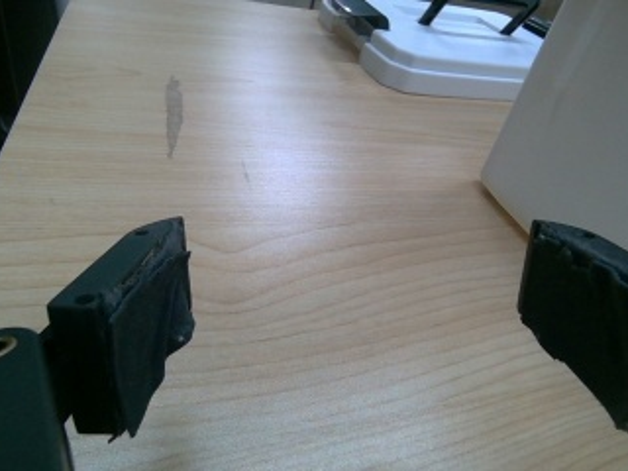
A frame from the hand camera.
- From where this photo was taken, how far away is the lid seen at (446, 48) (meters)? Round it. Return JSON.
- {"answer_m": 0.34}
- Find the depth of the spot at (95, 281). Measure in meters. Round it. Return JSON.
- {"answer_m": 0.07}
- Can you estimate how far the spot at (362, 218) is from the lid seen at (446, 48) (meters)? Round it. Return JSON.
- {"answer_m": 0.21}
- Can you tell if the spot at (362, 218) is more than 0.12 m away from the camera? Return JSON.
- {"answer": true}
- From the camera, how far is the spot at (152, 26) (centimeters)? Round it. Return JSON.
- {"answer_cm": 33}
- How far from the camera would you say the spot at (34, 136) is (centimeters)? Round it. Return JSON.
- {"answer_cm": 20}
